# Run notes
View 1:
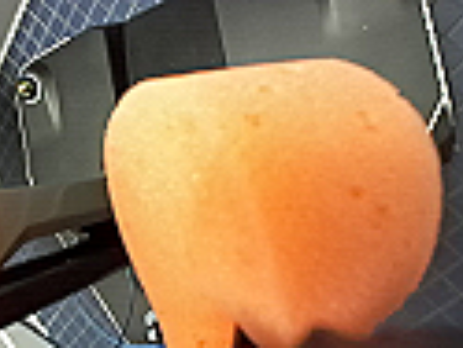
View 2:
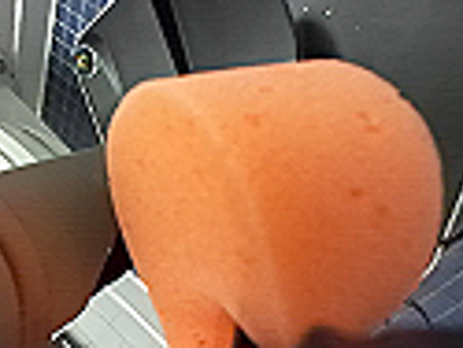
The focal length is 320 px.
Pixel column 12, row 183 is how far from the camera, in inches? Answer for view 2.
5.0
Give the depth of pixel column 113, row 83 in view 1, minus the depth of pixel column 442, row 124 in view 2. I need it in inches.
6.2
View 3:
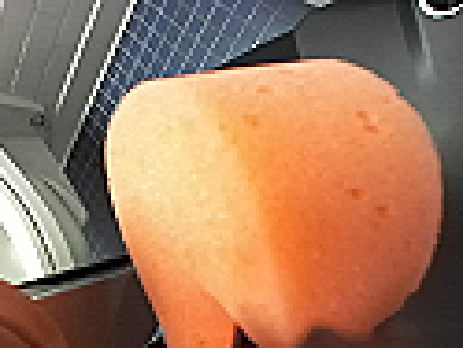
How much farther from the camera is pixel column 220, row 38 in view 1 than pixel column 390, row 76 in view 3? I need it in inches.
2.8
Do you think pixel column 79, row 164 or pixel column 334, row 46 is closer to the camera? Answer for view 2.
pixel column 79, row 164
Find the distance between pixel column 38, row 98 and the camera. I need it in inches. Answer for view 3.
38.5
